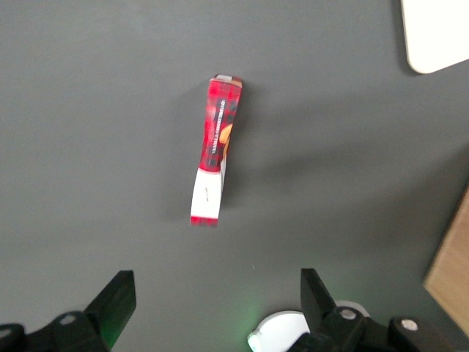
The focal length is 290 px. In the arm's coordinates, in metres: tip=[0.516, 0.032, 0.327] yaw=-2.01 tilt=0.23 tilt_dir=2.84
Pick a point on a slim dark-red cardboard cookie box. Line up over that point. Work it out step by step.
Slim dark-red cardboard cookie box: at (212, 158)
Going straight down, the gripper lands at: (220, 152)
Offset right in the picture ≈ -0.011 m
Offset up in the picture ≈ -0.007 m
Picture right, in the arm's axes = (cos(yaw), sin(yaw)) = (cos(-2.01), sin(-2.01)) = (-0.425, -0.905)
Picture up, in the arm's axes = (-sin(yaw), cos(yaw)) = (0.905, -0.425)
Move = offset right × picture right + offset up × picture up = -0.011 × (-0.425, -0.905) + (-0.007) × (0.905, -0.425) = (-0.002, 0.013) m
New position = tip + move = (0.516, 0.032) + (-0.002, 0.013) = (0.514, 0.045) m
Distance to move = √((-0.002)² + 0.013²) = 0.013 m
Lined up to begin with (within 0.02 m)? 0.013 < 0.02, so yes
